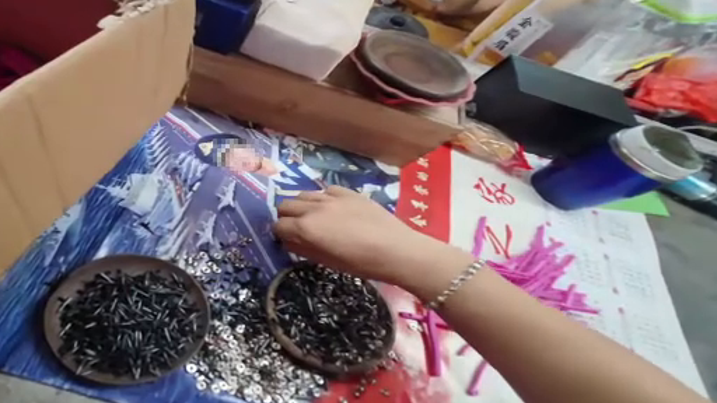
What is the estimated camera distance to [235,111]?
0.465 m

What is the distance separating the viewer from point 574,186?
2.124ft

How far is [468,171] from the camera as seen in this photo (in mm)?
613

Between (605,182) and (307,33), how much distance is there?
17.54 inches

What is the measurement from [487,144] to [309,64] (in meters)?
0.292

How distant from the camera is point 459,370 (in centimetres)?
43.9

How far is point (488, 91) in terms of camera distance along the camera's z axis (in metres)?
0.636

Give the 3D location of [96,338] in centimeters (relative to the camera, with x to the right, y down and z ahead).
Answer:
(-17.7, 12.7, 27.0)

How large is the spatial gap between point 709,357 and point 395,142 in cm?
44.8

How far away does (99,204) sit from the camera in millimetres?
336

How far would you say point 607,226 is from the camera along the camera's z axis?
68.4cm

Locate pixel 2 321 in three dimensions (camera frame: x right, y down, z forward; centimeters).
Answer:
(-24.3, 11.4, 25.3)

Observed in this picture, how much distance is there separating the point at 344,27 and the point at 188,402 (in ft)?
1.320

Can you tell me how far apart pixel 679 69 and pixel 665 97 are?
6.3 cm

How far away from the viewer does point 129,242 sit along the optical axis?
0.333 m

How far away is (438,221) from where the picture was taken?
0.534 m

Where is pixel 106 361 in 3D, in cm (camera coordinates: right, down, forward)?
(-16.7, 14.5, 26.8)

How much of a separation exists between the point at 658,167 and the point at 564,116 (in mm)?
123
